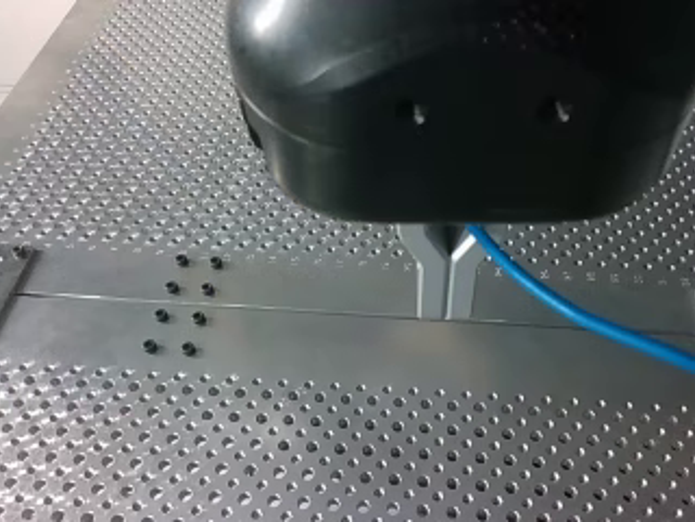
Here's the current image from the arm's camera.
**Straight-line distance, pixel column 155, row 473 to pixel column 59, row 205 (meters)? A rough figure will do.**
0.30 meters or so.

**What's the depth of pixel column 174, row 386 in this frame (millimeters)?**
508 millimeters or so.

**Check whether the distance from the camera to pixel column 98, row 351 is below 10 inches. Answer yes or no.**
no

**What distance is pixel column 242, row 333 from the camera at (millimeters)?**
The camera is 537 millimeters from pixel column 242, row 333.

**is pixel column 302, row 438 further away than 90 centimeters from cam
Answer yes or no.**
no

